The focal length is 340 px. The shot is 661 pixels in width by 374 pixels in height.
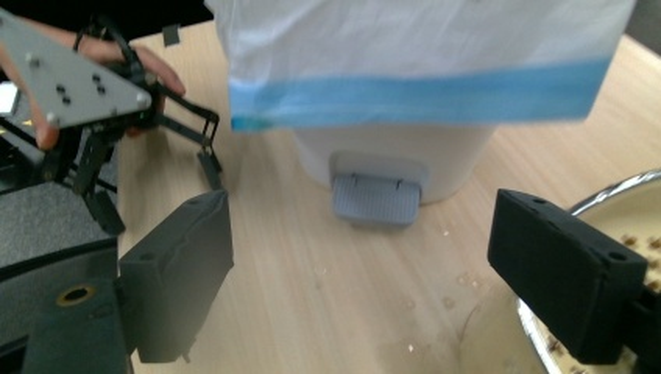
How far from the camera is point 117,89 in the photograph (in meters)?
0.227

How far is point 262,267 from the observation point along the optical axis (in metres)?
0.271

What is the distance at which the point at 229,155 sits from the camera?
33.7 centimetres

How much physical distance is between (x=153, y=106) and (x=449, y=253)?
10.38 inches

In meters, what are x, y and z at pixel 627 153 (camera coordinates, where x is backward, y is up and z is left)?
(-0.316, 0.031, -0.280)

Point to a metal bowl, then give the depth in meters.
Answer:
[622, 187], 0.149 meters

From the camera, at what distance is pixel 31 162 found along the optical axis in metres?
1.259

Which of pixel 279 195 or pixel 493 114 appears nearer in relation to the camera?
pixel 493 114

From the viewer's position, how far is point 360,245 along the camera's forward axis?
0.277 m

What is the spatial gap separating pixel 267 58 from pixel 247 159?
20.1 cm

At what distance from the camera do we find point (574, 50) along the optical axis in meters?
0.103

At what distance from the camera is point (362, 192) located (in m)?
0.270

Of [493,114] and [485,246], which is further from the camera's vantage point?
[485,246]

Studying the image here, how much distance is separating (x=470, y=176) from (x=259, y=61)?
9.16 inches

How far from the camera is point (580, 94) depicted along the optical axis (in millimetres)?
107

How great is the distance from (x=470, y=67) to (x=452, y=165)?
0.142m

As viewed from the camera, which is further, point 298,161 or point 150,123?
point 298,161

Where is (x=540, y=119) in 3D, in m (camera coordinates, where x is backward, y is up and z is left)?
(-0.114, 0.023, -0.071)
